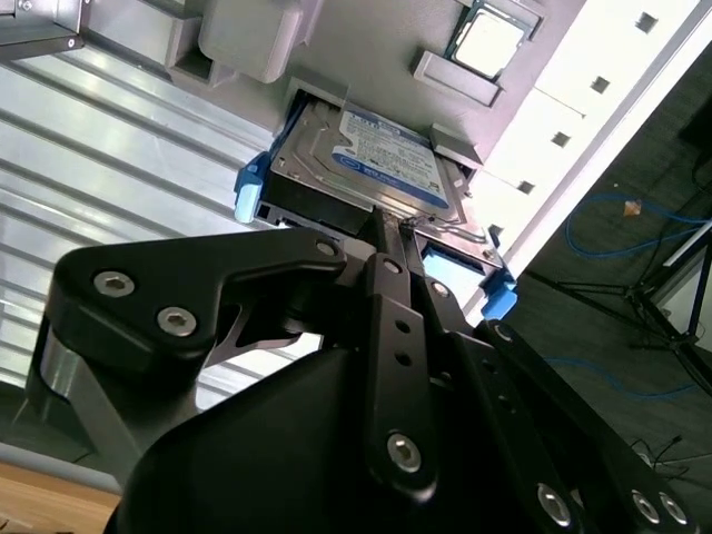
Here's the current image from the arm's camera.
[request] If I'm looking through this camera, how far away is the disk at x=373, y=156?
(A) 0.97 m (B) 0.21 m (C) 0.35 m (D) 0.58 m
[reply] B
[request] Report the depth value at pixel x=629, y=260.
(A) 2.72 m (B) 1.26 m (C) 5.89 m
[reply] B
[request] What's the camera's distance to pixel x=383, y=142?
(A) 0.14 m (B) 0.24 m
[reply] B
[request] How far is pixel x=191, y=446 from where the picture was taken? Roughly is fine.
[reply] 0.06 m.
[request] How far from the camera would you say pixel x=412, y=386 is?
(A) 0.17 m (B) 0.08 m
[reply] B
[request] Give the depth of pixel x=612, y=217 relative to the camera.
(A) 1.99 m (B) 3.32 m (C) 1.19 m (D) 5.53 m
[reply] C
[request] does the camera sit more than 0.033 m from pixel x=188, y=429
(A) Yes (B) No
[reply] A
